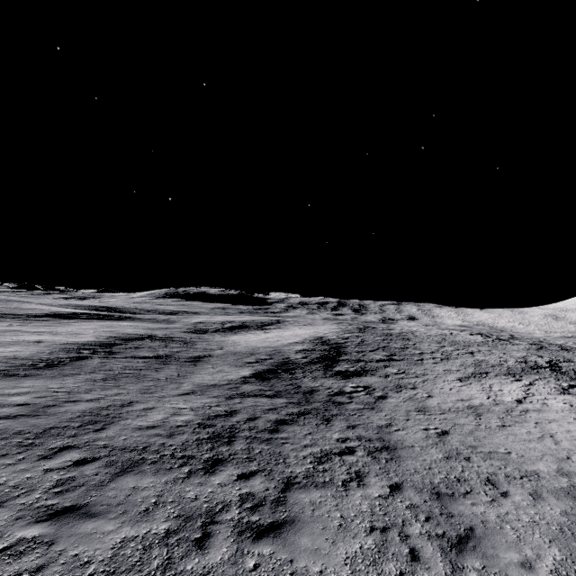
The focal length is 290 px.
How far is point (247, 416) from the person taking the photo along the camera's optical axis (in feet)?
39.2

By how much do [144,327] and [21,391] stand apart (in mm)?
25072

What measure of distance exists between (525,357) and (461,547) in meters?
30.7

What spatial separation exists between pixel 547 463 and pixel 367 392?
27.0 feet

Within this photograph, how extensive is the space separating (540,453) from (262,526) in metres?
11.4

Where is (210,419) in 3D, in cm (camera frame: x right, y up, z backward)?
(-300, -508, -1109)

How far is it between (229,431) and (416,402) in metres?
11.0

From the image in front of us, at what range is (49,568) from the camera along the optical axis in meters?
4.49

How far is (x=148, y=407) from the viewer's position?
38.0ft

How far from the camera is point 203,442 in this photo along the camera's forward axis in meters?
9.23

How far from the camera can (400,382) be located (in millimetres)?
19641

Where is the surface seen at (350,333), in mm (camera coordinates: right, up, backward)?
(8497, -6174, -39125)

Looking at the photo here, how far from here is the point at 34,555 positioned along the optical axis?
4660 millimetres

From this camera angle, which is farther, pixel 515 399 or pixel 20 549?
pixel 515 399

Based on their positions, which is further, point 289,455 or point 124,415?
point 124,415

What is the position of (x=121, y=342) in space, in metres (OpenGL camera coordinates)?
(-13.73, -4.48, -23.69)

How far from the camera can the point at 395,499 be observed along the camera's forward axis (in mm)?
7418

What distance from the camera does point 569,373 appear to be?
24016mm

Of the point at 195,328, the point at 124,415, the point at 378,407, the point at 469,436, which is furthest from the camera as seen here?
the point at 195,328

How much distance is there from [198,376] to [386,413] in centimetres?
1063

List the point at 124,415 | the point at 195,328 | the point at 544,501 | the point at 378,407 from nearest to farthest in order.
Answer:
the point at 544,501 → the point at 124,415 → the point at 378,407 → the point at 195,328

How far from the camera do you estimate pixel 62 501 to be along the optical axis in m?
5.90

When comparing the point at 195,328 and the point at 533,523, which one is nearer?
the point at 533,523
